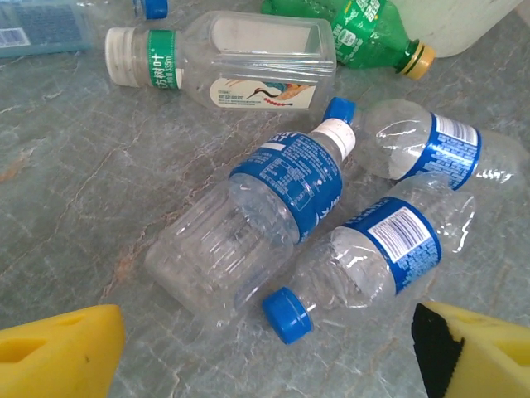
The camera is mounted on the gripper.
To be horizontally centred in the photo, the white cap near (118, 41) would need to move right.
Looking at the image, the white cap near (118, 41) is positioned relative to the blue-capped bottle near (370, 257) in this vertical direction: up.
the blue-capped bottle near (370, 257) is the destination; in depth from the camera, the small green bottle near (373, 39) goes closer
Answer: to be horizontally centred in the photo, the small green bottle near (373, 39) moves left.
